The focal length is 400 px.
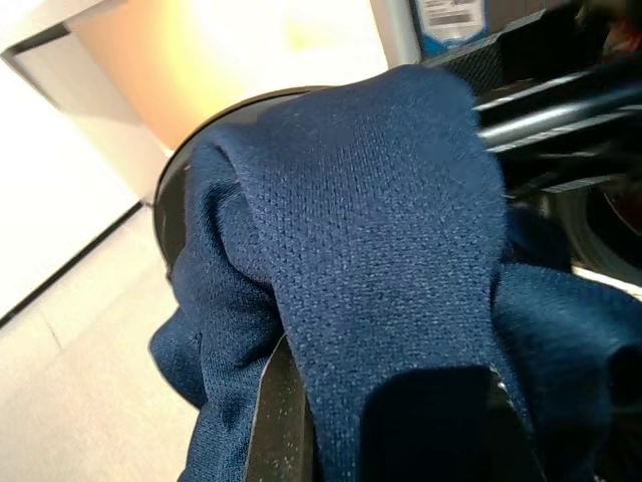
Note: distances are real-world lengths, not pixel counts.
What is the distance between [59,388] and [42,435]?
0.138 metres

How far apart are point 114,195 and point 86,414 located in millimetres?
949

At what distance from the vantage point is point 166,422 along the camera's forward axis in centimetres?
90.0

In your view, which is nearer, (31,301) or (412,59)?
(412,59)

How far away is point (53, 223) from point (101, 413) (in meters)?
0.872

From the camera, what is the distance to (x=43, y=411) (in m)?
1.079

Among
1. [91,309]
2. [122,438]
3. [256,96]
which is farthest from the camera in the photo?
[91,309]

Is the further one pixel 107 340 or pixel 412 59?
pixel 107 340

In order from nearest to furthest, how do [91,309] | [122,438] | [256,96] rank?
[256,96]
[122,438]
[91,309]

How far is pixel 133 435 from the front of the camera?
2.982ft

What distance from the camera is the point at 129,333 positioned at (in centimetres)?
117.9

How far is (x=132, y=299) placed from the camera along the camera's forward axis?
4.263 feet

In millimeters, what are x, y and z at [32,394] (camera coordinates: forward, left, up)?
(1148, 843, -442)

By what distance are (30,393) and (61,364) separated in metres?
0.107

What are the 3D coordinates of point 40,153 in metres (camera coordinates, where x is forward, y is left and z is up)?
(1.400, 0.997, 0.327)

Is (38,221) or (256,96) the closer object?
(256,96)

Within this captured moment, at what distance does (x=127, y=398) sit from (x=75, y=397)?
0.650 ft

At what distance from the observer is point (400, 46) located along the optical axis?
1.185 feet

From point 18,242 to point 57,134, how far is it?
42.9 cm

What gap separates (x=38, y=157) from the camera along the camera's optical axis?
1398 millimetres

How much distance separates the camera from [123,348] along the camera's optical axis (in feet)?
3.744

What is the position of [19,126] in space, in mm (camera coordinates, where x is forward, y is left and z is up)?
(1329, 1019, 403)

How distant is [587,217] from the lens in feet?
1.289
